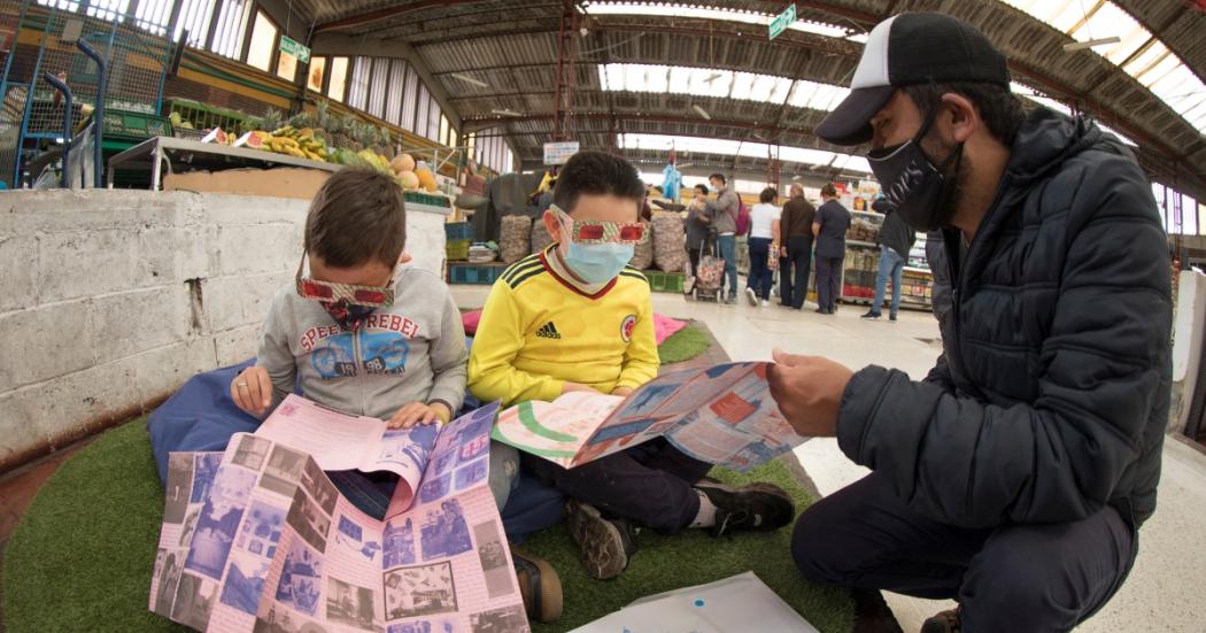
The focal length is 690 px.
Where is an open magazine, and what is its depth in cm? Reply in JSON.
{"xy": [665, 411], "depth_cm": 104.2}
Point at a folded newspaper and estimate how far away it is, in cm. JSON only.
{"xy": [323, 541], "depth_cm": 94.9}
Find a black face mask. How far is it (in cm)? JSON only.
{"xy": [914, 180], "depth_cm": 94.2}
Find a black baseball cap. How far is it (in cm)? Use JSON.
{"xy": [911, 67], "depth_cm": 90.2}
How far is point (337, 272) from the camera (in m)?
1.257
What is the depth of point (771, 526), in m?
1.409
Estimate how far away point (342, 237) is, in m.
1.238
